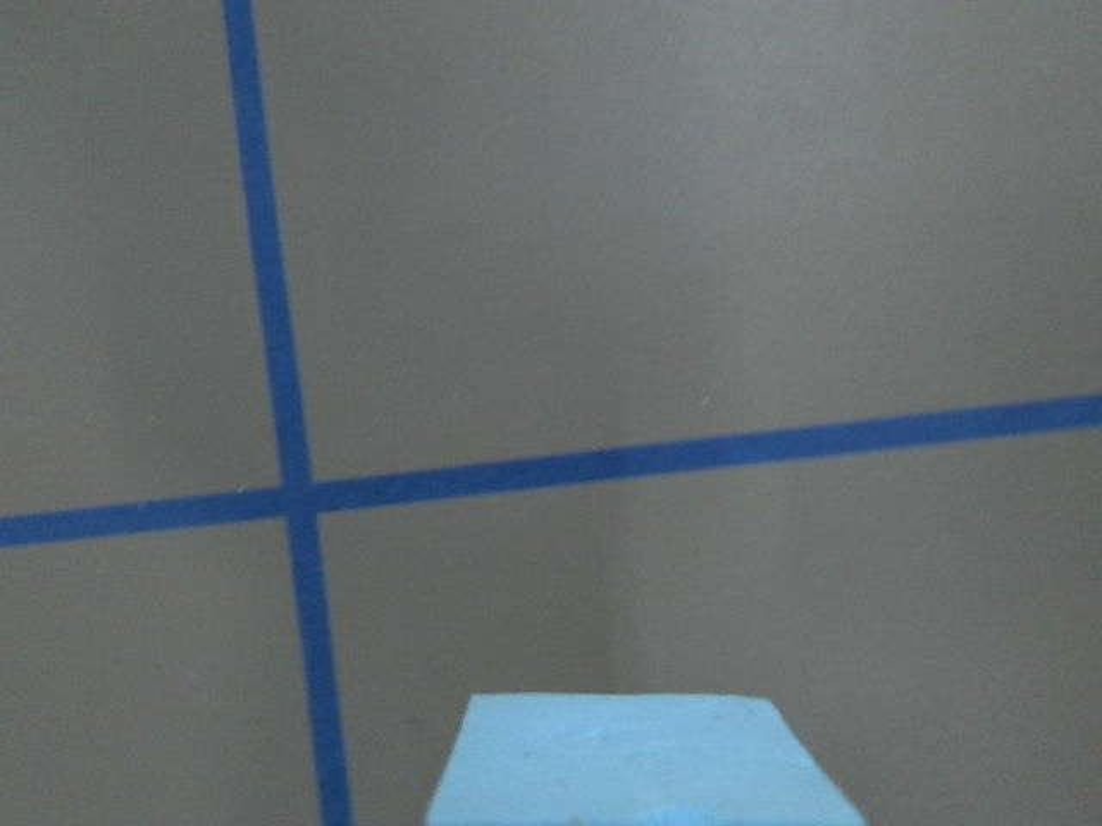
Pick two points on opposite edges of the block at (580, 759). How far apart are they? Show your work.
True size ≈ 5.7 cm
Endpoints: (450, 759), (811, 759)
Size in pixels = 811 - 450 = 361 px
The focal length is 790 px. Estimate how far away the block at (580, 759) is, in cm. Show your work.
Distance from the camera = focal length · true size / size in pixels = 790 · 5.7 / 361 = 12.5 cm
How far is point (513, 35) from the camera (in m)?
0.257
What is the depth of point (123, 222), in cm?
26.3
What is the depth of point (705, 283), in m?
0.249
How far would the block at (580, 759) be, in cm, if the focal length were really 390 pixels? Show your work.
Distance from the camera = focal length · true size / size in pixels = 390 · 5.7 / 361 = 6.2 cm
